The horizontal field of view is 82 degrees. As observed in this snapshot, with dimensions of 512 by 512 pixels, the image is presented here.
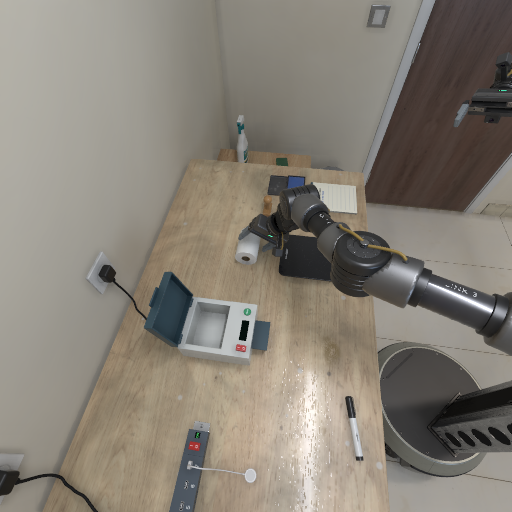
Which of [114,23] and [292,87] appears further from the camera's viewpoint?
[292,87]

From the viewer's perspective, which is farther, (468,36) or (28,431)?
(468,36)

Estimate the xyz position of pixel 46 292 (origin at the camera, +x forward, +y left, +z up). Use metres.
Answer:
(0.608, 0.431, -0.075)

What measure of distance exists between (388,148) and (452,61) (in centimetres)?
53.8

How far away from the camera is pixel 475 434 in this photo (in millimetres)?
1028

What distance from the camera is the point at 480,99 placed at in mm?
741

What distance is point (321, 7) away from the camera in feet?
4.561

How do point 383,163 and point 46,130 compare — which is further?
point 383,163

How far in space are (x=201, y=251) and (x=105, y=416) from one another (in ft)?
1.779

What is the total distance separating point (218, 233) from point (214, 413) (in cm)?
58.1

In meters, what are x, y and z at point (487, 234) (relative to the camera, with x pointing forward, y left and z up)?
(2.147, -1.681, 0.156)

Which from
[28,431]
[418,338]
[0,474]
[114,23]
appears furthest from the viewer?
[418,338]

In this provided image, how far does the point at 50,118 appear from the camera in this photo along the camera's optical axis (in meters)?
0.569

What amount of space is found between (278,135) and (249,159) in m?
0.384

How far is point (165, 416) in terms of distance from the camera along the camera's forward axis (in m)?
0.747

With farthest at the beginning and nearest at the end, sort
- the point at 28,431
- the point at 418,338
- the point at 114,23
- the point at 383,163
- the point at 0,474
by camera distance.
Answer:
the point at 383,163, the point at 418,338, the point at 114,23, the point at 28,431, the point at 0,474

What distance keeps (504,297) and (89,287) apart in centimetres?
85.4

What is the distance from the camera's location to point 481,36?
1.392 m

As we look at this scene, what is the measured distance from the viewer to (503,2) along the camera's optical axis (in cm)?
128.5

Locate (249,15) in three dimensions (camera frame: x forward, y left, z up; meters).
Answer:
(1.457, 0.032, 1.185)

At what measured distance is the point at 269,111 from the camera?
6.057 ft

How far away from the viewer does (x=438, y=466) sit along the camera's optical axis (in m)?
1.201

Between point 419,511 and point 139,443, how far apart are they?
1.341 meters
